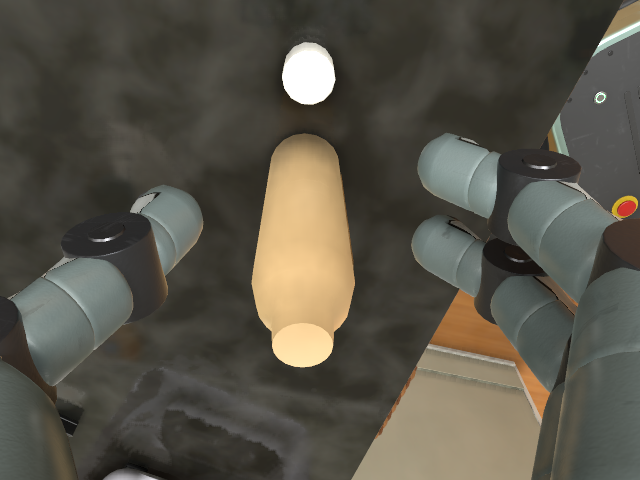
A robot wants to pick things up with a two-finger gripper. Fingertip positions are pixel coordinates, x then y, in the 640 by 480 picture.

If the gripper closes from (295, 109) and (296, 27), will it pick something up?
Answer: No

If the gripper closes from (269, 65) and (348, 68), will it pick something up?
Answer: Yes

